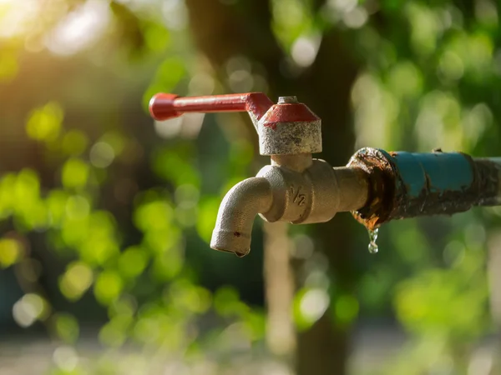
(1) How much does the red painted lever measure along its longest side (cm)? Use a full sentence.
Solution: Measured end to end, the red painted lever is approximately 6.0 centimeters.
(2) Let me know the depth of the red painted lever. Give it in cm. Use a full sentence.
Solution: The photo places the red painted lever at a depth of 53.6 centimeters.
